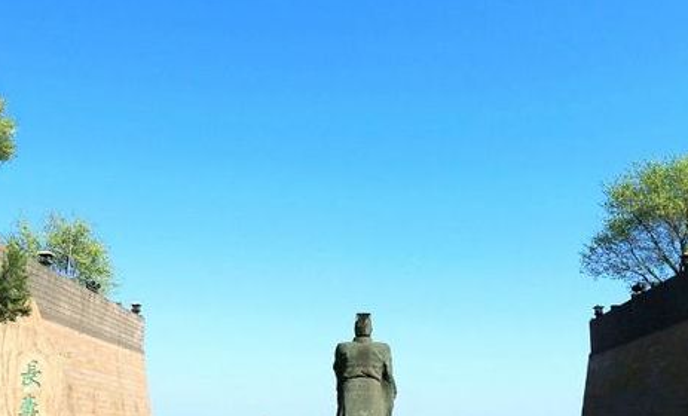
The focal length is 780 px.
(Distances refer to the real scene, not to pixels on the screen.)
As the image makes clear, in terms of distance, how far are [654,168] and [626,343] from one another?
1336 centimetres

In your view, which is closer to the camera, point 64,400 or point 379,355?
point 379,355

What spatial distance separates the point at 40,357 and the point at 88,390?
442cm

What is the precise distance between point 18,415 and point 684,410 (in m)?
17.7

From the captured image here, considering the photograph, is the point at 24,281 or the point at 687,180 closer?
the point at 24,281

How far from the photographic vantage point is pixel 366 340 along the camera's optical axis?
1432 cm

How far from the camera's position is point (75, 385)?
79.1 feet

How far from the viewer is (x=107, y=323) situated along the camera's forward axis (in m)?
29.0

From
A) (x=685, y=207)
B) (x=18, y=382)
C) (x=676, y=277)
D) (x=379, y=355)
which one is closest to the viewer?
(x=379, y=355)

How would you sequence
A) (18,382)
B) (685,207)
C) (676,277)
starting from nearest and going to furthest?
(18,382) < (676,277) < (685,207)

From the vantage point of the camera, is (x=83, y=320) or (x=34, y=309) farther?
(x=83, y=320)

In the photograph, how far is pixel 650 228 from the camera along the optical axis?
126 ft

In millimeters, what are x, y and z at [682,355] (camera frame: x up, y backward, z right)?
(-4328, -22523, 9924)

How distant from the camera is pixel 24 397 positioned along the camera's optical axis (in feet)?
65.9

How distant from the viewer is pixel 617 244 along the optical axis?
39.4 m

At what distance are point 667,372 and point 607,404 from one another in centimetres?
646

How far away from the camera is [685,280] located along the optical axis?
22880 millimetres

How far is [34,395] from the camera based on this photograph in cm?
2061

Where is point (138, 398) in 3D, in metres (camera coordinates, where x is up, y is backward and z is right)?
(-7.80, -32.07, -8.37)

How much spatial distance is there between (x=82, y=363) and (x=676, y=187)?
27.9m

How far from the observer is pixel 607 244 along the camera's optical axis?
39.7 meters

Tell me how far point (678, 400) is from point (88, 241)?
1363 inches

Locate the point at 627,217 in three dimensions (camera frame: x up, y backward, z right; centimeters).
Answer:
(-48, -3863, 1417)
